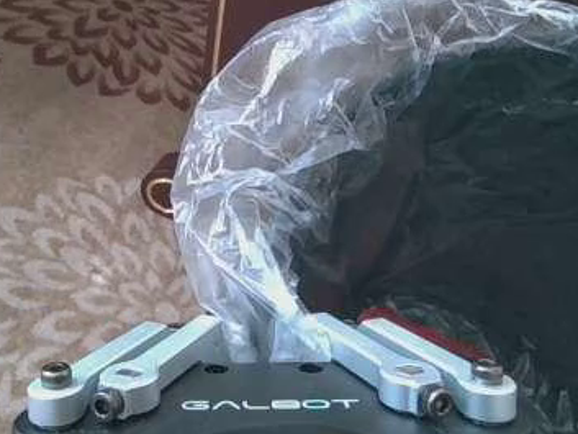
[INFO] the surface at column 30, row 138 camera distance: 81.0 centimeters.
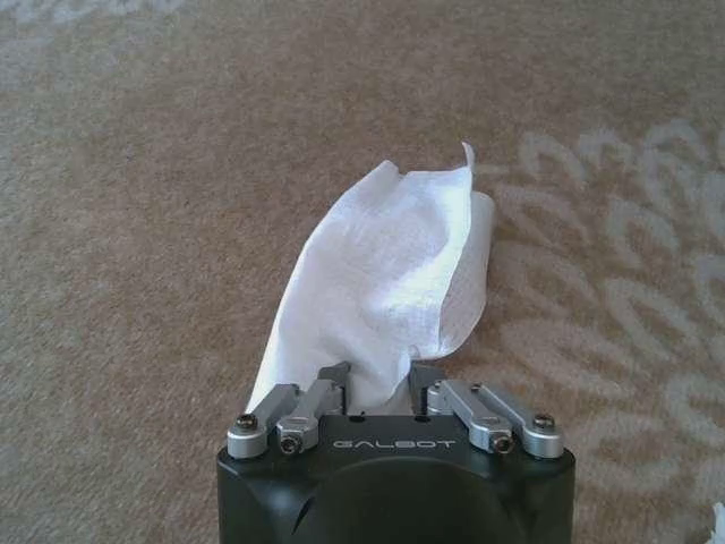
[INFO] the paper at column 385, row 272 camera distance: 23.7 centimeters.
